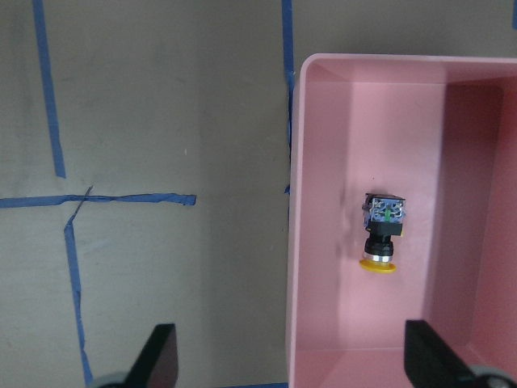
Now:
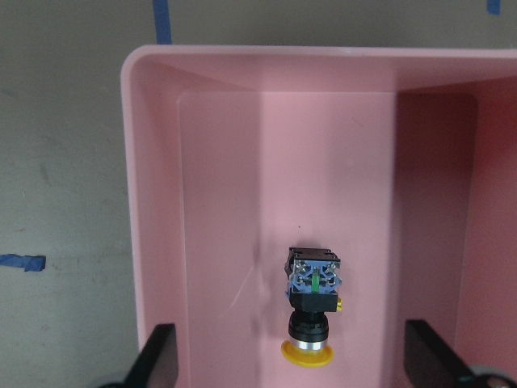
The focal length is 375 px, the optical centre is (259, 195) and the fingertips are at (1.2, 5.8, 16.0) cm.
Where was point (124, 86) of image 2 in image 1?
[302, 80]
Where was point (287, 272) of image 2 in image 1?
[365, 209]
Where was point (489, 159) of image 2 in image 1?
[510, 133]
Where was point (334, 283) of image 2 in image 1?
[400, 215]
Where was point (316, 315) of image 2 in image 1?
[386, 238]
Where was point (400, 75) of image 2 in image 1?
[450, 72]
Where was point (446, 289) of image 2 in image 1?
[475, 227]
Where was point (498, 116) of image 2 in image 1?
[516, 103]
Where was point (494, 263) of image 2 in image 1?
[511, 206]
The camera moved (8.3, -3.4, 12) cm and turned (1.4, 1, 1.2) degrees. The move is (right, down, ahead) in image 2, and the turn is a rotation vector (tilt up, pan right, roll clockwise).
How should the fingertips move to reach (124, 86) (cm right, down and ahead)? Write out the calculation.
Match in image 1: (302, 80)
Lens distortion: small
Without the rotation = (302, 80) rotated by (-1.4, -1, -1.2) degrees = (293, 89)
Parallax in x = 293 - 124 = 169 px
Pixels from centre = 293 - 259 = 34 px
Depth = (focal length * move right - pixels from centre * move ahead) / parallax = (375 * 8.3 - 34 * 12) / 169 = (3112.5 - 408) / 169 = 2704.5 / 169 = 16.0 cm
Right of the camera = (x - centre x) * depth / focal length = (124 - 259) * 16.0 / 375 = -5.8 cm
Down from the camera = (y - centre y) * depth / focal length = (86 - 195) * 16.0 / 375 = -4.7 cm
From the fingertips = (right, down, depth) - fingertips = (-5.8, -4.7, 16.0) - (1.2, 5.8, 16.0) = (-7.0, -10.5, 0.0) cm
Would the fingertips close on that exact spot? no
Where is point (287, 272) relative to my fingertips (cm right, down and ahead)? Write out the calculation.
Match in image 1: (365, 209)
Lens distortion: small
Without the rotation = (365, 209) rotated by (-1.4, -1, -1.2) degrees = (358, 216)
Parallax in x = 358 - 287 = 71 px
Pixels from centre = 358 - 259 = 99 px
Depth = (focal length * move right - pixels from centre * move ahead) / parallax = (375 * 8.3 - 99 * 12) / 71 = (3112.5 - 1188) / 71 = 1924.5 / 71 = 27.1 cm
Right of the camera = (x - centre x) * depth / focal length = (287 - 259) * 27.1 / 375 = 2.0 cm
Down from the camera = (y - centre y) * depth / focal length = (272 - 195) * 27.1 / 375 = 5.6 cm
From the fingertips = (right, down, depth) - fingertips = (2.0, 5.6, 27.1) - (1.2, 5.8, 16.0) = (0.8, -0.2, 11.1) cm
Would the fingertips close on that exact spot? no
